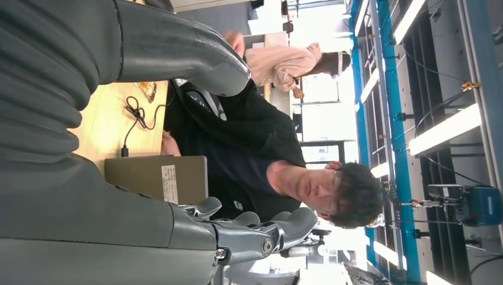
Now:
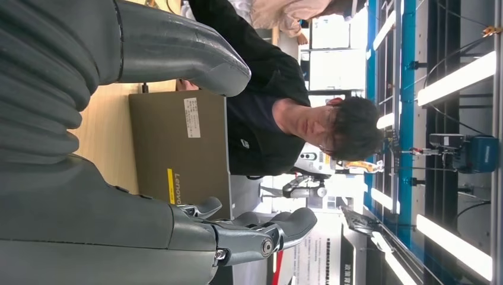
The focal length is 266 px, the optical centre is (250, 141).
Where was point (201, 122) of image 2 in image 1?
[181, 191]
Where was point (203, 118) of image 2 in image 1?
[183, 187]
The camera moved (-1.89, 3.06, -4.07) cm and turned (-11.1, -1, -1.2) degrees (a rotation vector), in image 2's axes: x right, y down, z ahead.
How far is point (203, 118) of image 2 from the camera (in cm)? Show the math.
Same point in image 1: (183, 187)
Lens distortion: small
With the camera's turn undone = (183, 187) rotated by (11.1, 1, 1.2) degrees = (188, 134)
Shift in y = 134 − 118 = 16 px
Pixels from centre = 134 − 141 = -7 px
Depth = (focal length × move down − pixels from centre × move ahead) / shift = (266 × 3.06 − (-7) × (-4.07)) / 16 = (813.96 − 28.49) / 16 = 785.47 / 16 = 49.1 cm
